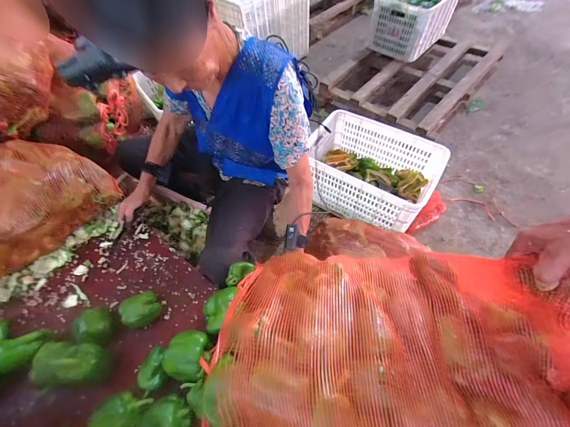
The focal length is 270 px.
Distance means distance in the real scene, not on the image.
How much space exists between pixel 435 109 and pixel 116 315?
5.129 ft

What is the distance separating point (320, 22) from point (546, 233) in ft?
6.83

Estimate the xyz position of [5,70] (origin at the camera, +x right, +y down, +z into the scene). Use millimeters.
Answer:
(-750, -384, 716)

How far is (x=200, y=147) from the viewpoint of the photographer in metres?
0.81

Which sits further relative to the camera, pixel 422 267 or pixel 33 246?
pixel 33 246

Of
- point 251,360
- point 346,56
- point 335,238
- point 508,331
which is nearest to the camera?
point 251,360

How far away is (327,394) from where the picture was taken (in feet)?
1.35

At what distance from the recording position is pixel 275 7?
61.28 inches

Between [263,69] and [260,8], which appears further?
[260,8]

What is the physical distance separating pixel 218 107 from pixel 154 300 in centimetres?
51.8

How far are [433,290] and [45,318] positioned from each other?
96.9 cm

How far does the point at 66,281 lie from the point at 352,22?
2300 millimetres

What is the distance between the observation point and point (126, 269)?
0.78 m

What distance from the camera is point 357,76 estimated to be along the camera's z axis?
1.67 meters

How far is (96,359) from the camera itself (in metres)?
0.57

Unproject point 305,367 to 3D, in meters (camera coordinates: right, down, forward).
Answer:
(0.034, 0.252, 0.436)

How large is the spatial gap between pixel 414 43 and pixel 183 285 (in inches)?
65.08

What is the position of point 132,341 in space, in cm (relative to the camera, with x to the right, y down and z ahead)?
(-37.6, 31.5, 65.8)

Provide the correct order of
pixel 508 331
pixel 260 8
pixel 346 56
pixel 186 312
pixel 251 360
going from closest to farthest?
pixel 251 360 < pixel 508 331 < pixel 186 312 < pixel 260 8 < pixel 346 56

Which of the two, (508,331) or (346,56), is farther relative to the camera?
(346,56)

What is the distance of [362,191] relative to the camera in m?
1.02

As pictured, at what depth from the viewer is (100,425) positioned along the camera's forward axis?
51.5 cm

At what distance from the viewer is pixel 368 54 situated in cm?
162.6
